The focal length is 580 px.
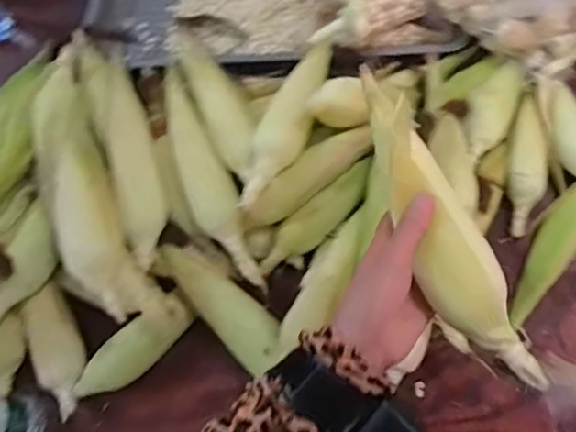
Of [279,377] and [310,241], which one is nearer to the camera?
[279,377]

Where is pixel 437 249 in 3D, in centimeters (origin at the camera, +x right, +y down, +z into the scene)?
(10.7, 2.4, 40.7)

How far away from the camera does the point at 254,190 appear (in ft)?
2.313

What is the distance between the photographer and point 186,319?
789mm

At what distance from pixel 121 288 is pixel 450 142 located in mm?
416

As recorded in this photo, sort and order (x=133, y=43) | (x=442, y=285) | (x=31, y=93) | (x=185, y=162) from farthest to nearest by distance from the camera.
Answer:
(x=133, y=43) > (x=31, y=93) > (x=185, y=162) > (x=442, y=285)

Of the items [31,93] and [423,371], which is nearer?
[423,371]

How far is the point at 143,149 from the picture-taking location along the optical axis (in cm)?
76.9

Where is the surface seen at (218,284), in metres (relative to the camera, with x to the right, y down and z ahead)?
(-0.076, 0.081, 0.775)

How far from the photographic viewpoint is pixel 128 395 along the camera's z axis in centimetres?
82.8

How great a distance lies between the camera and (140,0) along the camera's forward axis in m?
1.051

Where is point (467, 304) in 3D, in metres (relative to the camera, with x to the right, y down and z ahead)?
(0.126, 0.062, 0.401)

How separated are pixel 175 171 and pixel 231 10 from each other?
0.346 meters

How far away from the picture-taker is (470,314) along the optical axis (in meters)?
0.400

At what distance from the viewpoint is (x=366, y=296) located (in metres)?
0.402

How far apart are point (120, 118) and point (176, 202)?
0.122m

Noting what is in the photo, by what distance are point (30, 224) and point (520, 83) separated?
66.4 cm

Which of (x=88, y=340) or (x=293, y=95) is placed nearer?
(x=293, y=95)

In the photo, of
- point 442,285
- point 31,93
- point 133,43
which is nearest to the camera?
point 442,285

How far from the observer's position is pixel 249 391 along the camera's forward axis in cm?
41.2

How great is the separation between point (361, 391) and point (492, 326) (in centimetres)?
9.9

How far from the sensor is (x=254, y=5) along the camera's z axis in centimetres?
96.4

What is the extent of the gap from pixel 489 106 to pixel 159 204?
0.444 metres
